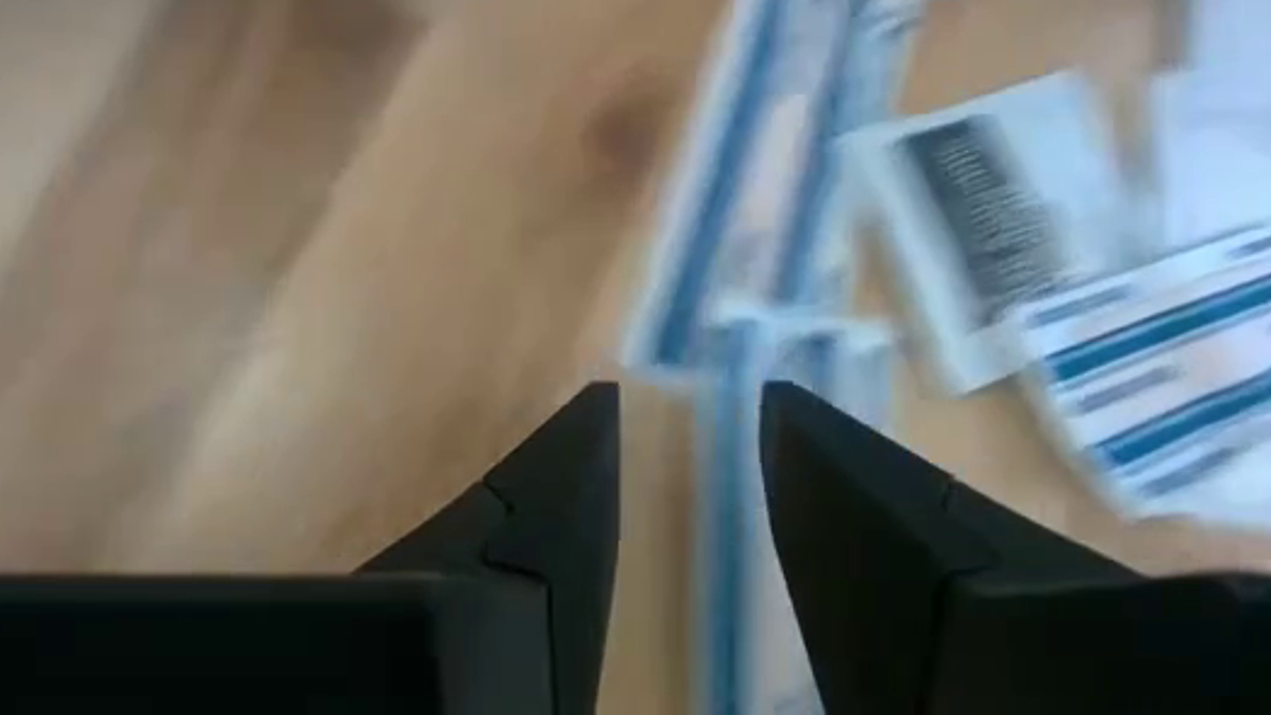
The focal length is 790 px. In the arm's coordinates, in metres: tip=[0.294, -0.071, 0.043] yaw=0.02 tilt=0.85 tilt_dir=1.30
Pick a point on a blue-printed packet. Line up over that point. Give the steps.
Blue-printed packet: at (1213, 350)
Going straight down, the gripper lands at: (696, 422)
Offset right in the image ≈ 0.091 m
Offset up in the image ≈ 0.017 m
Image right, in the arm's axes = (cos(yaw), sin(yaw)) = (cos(0.02), sin(0.02)) = (1.000, 0.020)
Image up, in the arm's axes = (-sin(yaw), cos(yaw)) = (-0.020, 1.000)
Move = offset right · image right + offset up · image up = 0.091 · (1.000, 0.020) + 0.017 · (-0.020, 1.000) = (0.091, 0.019) m
Target = tip + move = (0.294, -0.071) + (0.091, 0.019) = (0.385, -0.052) m
Distance to move = √(0.091² + 0.019²) = 0.093 m
Lined up already (within 0.02 m)? 0.093 ≥ 0.02, so no
